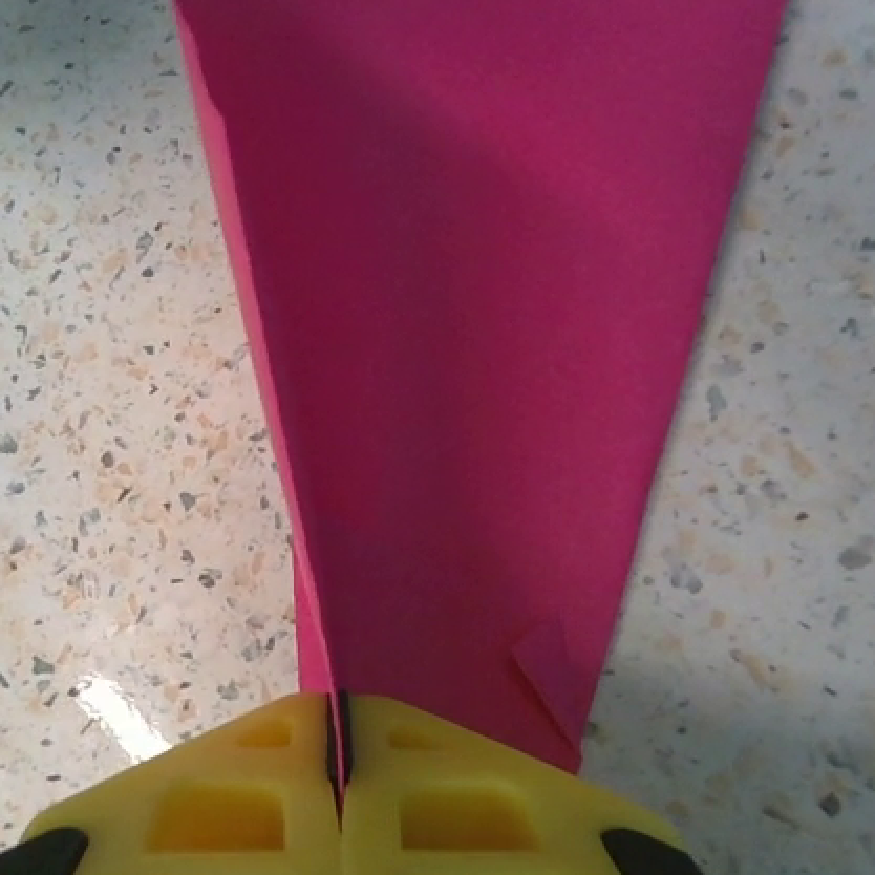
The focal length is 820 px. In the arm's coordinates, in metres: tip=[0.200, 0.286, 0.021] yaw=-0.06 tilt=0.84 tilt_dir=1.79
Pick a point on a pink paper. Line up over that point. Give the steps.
Pink paper: pixel (475, 133)
Spot straight below the gripper: (374, 739)
Gap right in the image: about 0.020 m
Gap up in the image: about 0.085 m
Image right, in the arm's axes = (cos(yaw), sin(yaw)) = (cos(-0.06), sin(-0.06)) = (0.998, -0.060)
Image up, in the arm's axes = (-sin(yaw), cos(yaw)) = (0.060, 0.998)
Move = gap right * image right + gap up * image up = 0.020 * (0.998, -0.060) + 0.085 * (0.060, 0.998) = (0.025, 0.084) m
New position = tip + move = (0.200, 0.286) + (0.025, 0.084) = (0.225, 0.370) m
Distance to move = sqrt(0.025^2 + 0.084^2) = 0.088 m
Lined up already (within 0.02 m)? 0.088 >= 0.02, so no
